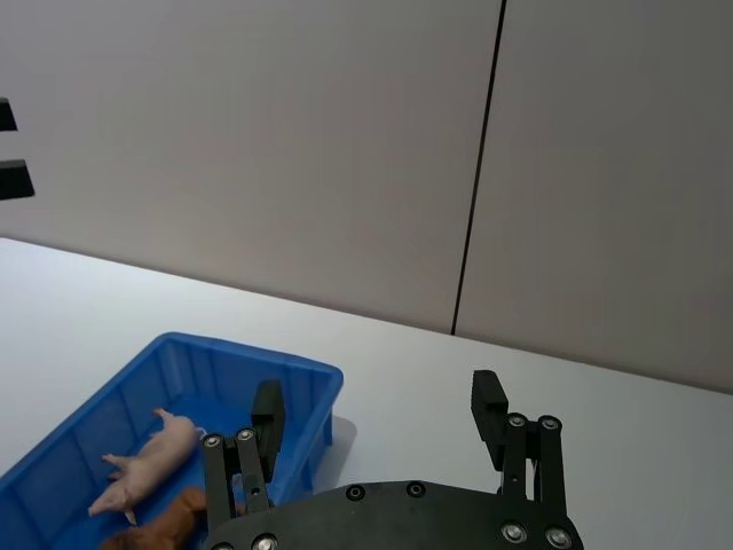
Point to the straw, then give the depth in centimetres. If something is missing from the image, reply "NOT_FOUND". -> NOT_FOUND
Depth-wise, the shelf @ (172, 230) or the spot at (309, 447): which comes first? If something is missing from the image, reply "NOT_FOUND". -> NOT_FOUND
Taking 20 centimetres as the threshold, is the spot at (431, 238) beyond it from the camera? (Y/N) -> Y
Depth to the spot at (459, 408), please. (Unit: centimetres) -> 43.6
